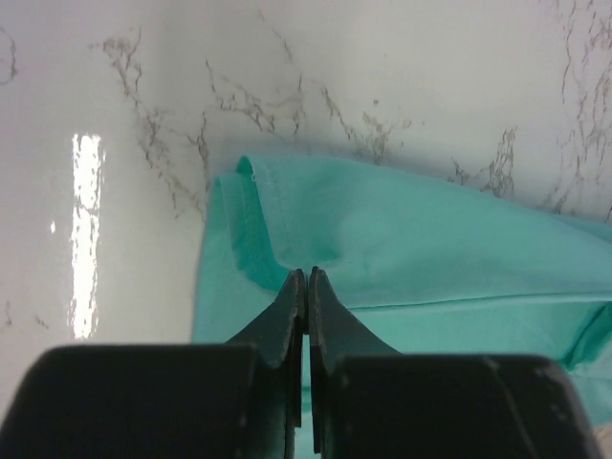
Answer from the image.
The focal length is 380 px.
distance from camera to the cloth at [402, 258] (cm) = 18.7
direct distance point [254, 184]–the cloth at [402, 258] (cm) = 8.1
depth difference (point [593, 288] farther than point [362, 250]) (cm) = 3.9
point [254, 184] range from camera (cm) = 18.1
